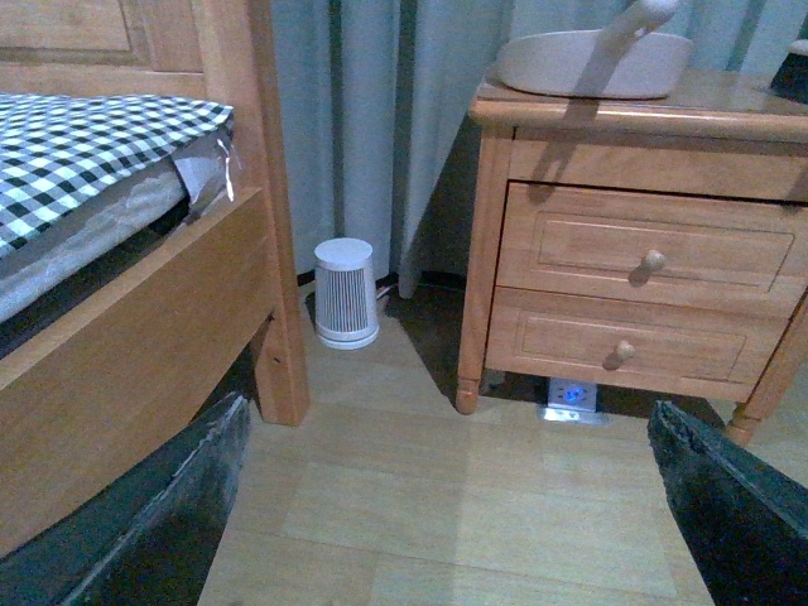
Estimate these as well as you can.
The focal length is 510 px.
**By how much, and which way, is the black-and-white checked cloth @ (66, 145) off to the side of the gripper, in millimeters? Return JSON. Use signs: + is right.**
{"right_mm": -250}

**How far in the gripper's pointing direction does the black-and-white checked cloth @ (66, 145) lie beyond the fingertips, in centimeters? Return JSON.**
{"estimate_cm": 29.2}

